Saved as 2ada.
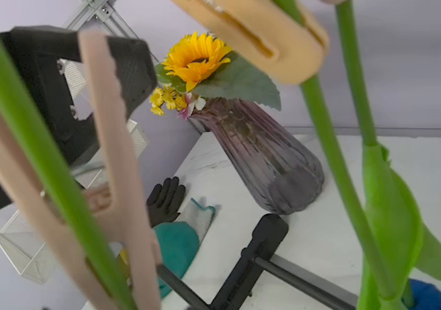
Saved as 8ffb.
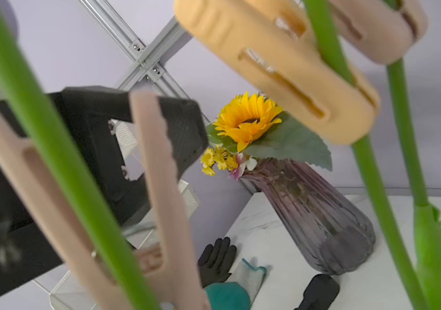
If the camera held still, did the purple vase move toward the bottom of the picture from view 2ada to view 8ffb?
yes
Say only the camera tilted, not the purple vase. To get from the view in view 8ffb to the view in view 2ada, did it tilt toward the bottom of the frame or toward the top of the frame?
toward the bottom of the frame
